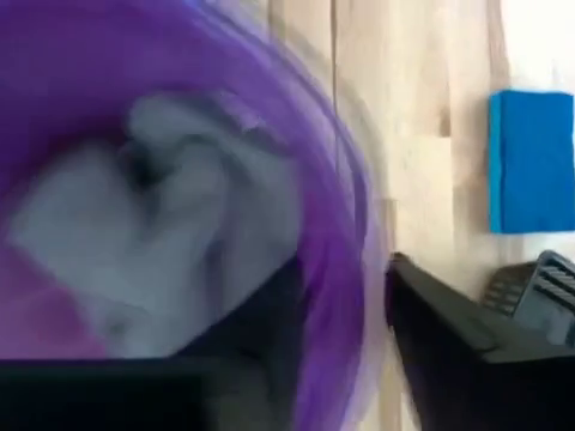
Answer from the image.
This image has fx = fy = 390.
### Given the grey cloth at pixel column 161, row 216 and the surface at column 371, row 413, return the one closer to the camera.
the grey cloth at pixel column 161, row 216

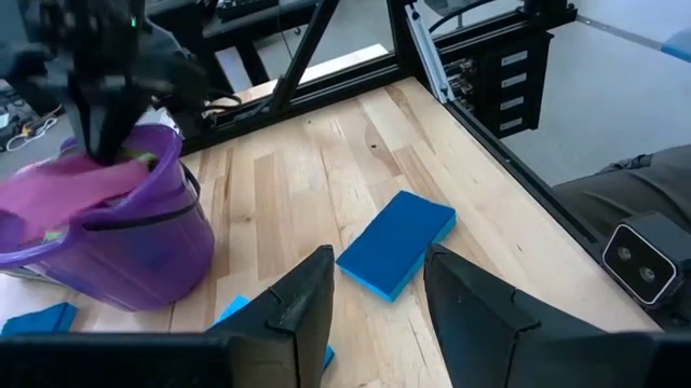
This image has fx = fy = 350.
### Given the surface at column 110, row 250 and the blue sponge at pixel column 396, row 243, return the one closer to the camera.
the surface at column 110, row 250

